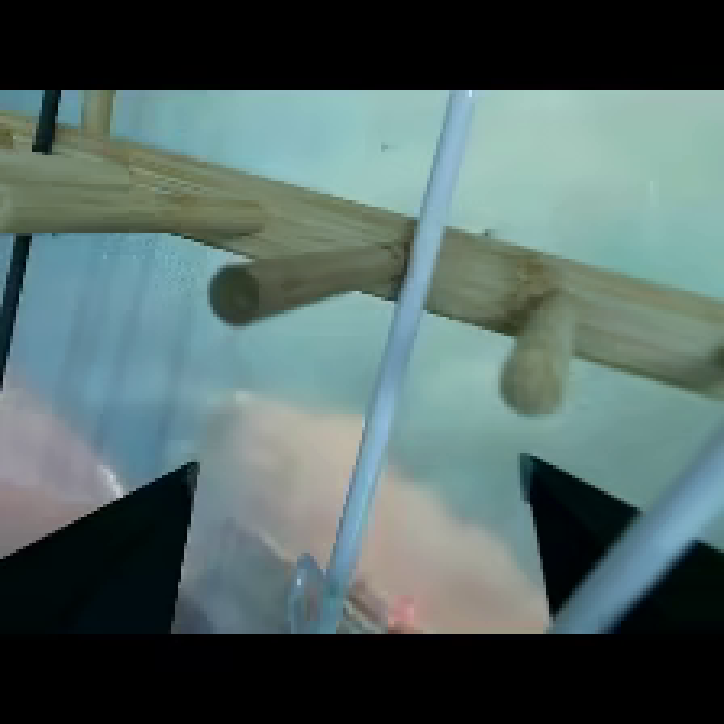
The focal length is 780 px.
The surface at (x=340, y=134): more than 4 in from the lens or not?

yes

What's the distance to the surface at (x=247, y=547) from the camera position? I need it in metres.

0.247

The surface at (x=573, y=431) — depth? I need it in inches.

8.2

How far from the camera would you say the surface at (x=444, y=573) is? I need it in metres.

0.226

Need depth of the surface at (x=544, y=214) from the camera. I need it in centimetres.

20.3

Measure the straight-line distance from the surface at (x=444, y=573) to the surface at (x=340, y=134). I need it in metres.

0.130

